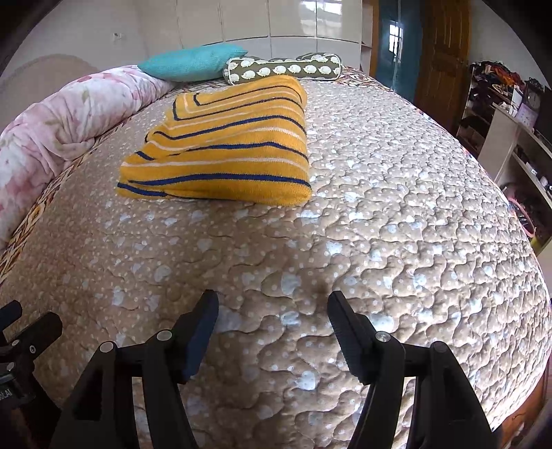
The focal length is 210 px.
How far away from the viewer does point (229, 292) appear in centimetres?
13.1

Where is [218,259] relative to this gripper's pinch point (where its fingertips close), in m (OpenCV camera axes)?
(-0.040, -0.021, 0.018)

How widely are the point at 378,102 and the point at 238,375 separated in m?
0.59

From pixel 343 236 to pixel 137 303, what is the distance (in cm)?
16.2

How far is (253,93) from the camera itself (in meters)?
0.23

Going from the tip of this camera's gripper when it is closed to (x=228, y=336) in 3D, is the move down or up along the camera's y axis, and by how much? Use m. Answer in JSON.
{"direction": "down", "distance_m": 0.022}

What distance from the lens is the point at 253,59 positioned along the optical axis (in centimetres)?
52.7

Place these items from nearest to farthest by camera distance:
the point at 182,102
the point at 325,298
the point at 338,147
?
the point at 325,298, the point at 338,147, the point at 182,102

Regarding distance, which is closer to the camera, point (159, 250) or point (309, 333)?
point (309, 333)

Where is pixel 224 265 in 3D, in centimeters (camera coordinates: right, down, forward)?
(-3.4, 2.0, 14.4)

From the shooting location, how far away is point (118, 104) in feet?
1.44

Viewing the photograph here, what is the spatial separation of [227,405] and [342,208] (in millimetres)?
168

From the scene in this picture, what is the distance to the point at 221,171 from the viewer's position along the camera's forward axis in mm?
164

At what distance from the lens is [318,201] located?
17.9 centimetres

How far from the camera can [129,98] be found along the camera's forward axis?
1.538 ft

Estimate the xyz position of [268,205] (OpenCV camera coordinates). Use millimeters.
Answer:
(-4, -27, 179)

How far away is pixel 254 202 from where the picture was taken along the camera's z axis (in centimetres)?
18.2

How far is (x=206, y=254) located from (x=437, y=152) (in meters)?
0.36

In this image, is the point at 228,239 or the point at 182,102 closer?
the point at 228,239

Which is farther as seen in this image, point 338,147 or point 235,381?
point 338,147

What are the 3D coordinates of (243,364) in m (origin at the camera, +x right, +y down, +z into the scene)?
(-0.017, 0.071, 0.103)

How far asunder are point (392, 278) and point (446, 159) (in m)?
0.27

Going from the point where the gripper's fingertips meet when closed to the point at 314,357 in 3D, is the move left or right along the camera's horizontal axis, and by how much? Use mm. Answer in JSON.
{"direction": "right", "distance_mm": 22}

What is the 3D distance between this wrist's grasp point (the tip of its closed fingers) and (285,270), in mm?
19

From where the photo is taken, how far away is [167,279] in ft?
0.46

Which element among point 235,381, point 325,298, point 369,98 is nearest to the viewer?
point 235,381
